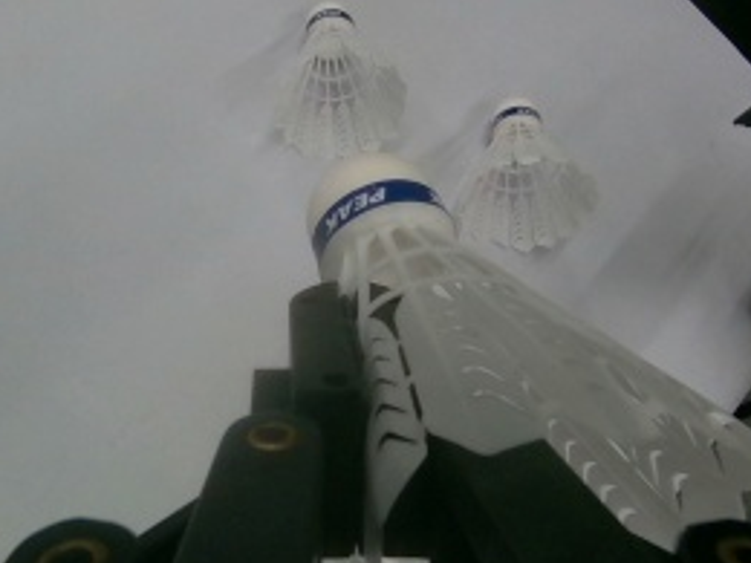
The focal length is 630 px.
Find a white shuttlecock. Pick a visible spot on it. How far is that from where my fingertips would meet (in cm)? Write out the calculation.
Where the fingertips would meet: at (339, 338), depth ≈ 11.4 cm
White shuttlecock: at (342, 93), depth ≈ 30.9 cm
Forward = object depth − fingertip depth = 30.9 − 11.4 = 19.5 cm
Right of the fingertips ≈ 1.8 cm
Down from the fingertips ≈ -10.8 cm
Straight-line distance = √(forward² + right² + down²) = √(19.5² + 1.8² + (-10.8)²) = 22.4 cm
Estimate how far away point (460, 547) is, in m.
0.069
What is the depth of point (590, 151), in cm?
36.2
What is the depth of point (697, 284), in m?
0.355
